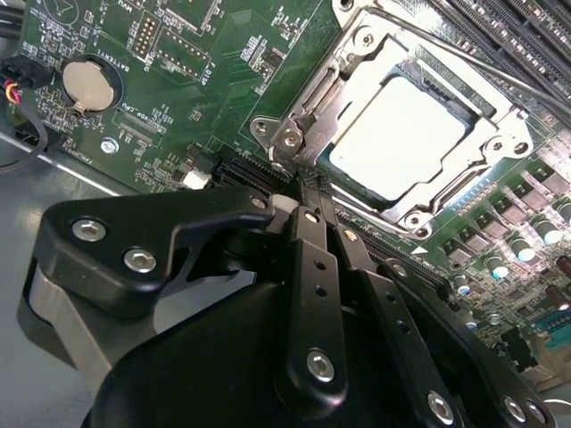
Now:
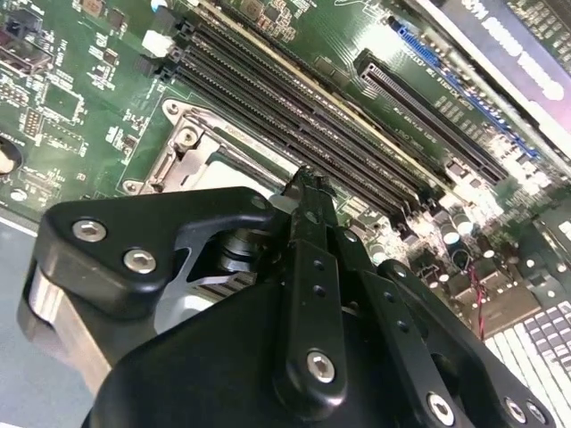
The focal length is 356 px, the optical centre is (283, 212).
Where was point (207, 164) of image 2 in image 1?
[382, 84]
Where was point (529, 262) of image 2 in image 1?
out of view
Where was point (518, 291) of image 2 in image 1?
out of view
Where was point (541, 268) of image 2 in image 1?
out of view
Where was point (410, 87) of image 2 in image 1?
out of view
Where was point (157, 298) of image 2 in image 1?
on the gripper
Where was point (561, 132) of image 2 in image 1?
out of view
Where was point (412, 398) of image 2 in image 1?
on the gripper
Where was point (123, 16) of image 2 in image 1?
out of view
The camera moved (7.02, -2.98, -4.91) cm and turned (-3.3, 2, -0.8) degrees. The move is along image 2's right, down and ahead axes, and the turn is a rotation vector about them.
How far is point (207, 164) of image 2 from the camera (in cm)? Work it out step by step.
Same point in image 1: (382, 84)
Lens distortion: small
Without the rotation = (382, 84) rotated by (3.3, -2, 0.8) degrees = (373, 63)
Disparity in x = 373 - 207 = 166 px
Pixels from centre = 373 - 283 = 90 px
Depth = (focal length · move right - pixels from centre · move ahead) / disparity = (356 · 7.02 - 90 · (-4.91)) / 166 = (2499.12 - (-441.9)) / 166 = 2941.02 / 166 = 17.7 cm
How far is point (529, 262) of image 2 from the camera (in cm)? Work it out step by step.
Same point in image 1: out of view, so can't triangulate
Estimated depth ≈ 20.2 cm
